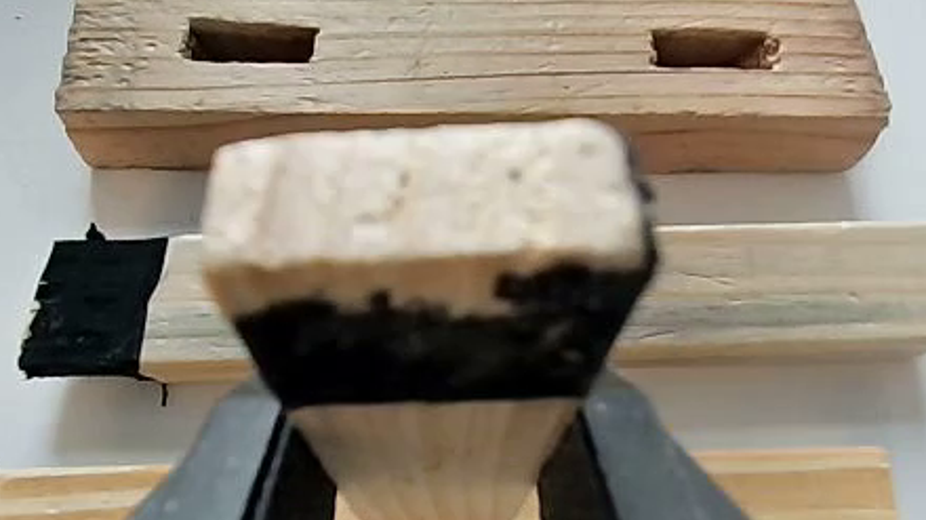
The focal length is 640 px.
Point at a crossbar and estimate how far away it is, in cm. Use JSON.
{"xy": [432, 234], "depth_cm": 5.1}
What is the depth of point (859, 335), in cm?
14.8
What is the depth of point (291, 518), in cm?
6.8
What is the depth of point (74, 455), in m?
0.143
